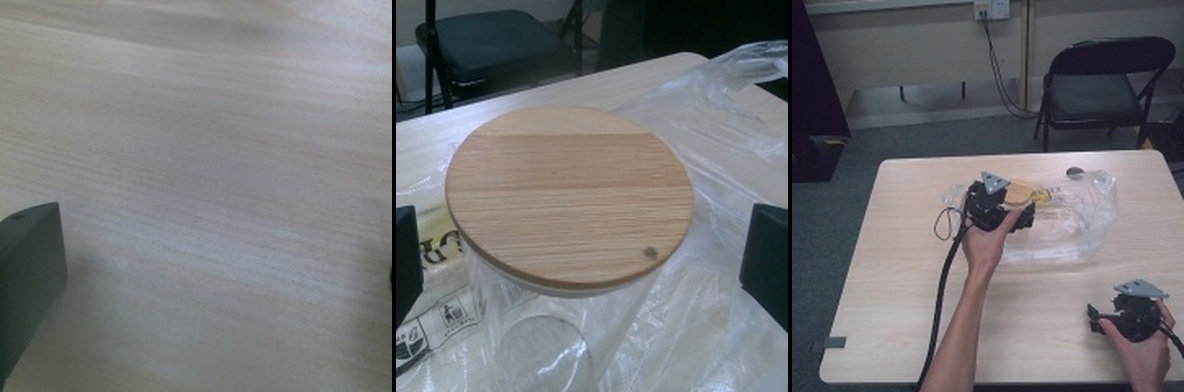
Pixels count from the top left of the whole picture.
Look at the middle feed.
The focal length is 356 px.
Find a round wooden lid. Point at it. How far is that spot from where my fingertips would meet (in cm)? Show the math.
Where the fingertips would meet: at (576, 219), depth ≈ 11.4 cm
Round wooden lid: at (569, 197), depth ≈ 9.3 cm
Forward = object depth − fingertip depth = 9.3 − 11.4 = -2.1 cm
Right of the fingertips ≈ -0.3 cm
Down from the fingertips ≈ -0.7 cm
Total distance = √(forward² + right² + down²) = √((-2.1)² + (-0.3)² + (-0.7)²) = 2.2 cm
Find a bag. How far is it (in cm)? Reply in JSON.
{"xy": [433, 314], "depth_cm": 22.7}
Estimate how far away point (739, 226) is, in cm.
28.0
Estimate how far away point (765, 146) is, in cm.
24.9
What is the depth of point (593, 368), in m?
0.210
